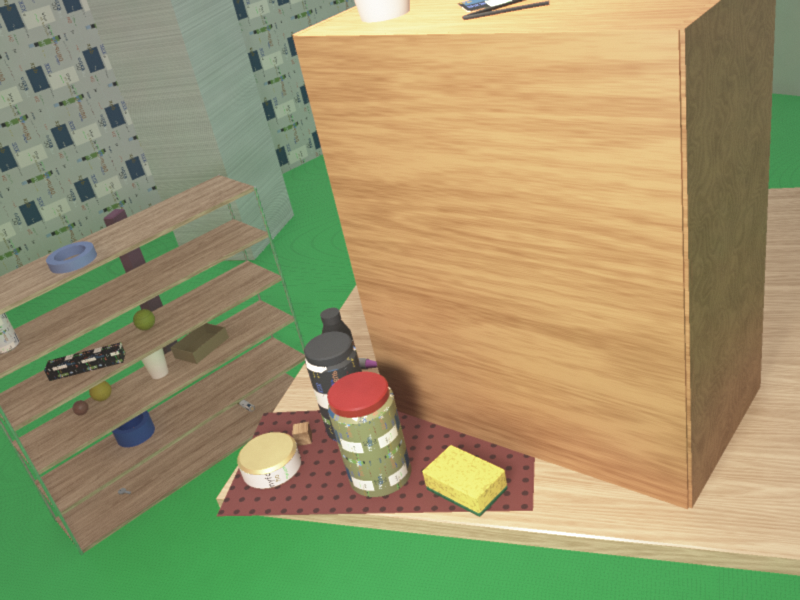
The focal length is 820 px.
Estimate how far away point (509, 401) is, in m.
1.05
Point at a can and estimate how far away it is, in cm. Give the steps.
Pixel: (269, 460)
Edges: (240, 470), (298, 450)
Apparent size = √((298 - 240)² + (470 - 450)²) = 61 px
Physical size ≈ 8.4 cm
Distance from the camera = focal length × physical size / apparent size = 820 × 8.4 / 61 = 112.9 cm
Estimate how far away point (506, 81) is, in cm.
80.6
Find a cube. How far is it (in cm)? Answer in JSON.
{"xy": [302, 433], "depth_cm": 118.5}
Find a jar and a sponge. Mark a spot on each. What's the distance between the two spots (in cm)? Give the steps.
Jar: at (369, 434), depth ≈ 101.4 cm
Sponge: at (465, 480), depth ≈ 102.2 cm
Offset in the image plane ≈ 13.3 cm
Depth offset = 102.2 - 101.4 = 0.8 cm
Straight-line distance = √(offset in the image plane² + depth offset²) = √(13.3² + 0.8²) = 13.3 cm
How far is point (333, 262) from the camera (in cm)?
326.7
